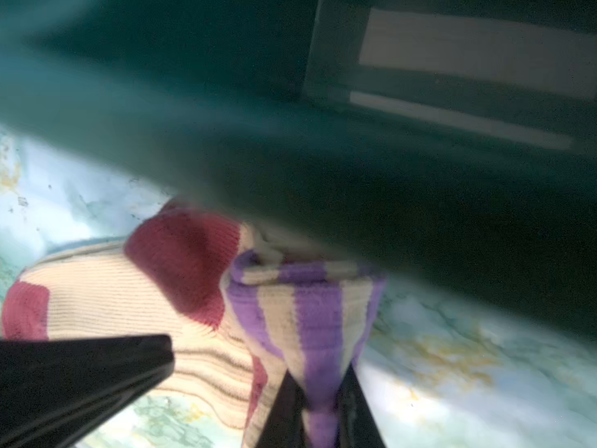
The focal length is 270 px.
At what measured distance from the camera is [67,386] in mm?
71

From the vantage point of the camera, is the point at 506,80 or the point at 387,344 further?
the point at 387,344

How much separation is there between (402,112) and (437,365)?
8.5 centimetres

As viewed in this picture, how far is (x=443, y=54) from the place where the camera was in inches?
3.05

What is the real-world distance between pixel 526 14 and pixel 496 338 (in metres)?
0.09

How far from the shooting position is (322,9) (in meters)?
0.09

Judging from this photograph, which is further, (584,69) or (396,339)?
(396,339)

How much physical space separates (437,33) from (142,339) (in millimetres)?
125

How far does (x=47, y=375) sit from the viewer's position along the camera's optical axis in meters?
0.07

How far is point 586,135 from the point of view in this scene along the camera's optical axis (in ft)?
0.22

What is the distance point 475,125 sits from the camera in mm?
78

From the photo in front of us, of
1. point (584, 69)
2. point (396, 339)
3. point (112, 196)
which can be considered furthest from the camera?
point (112, 196)

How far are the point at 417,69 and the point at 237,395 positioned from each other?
5.71 inches

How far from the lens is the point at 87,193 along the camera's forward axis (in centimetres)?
15.4

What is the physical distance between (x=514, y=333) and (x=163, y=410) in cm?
18.4

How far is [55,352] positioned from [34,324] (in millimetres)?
146

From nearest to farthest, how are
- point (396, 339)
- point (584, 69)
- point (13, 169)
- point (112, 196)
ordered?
point (584, 69)
point (396, 339)
point (112, 196)
point (13, 169)

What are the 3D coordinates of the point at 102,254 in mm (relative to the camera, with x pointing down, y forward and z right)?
(15, 152, -103)

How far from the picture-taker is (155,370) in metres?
0.09

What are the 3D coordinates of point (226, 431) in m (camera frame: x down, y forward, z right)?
(0.104, 0.152, -0.038)

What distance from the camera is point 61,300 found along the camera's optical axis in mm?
167

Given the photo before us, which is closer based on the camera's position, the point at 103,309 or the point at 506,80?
the point at 506,80

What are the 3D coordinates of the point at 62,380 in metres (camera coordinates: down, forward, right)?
(0.036, 0.071, -0.057)
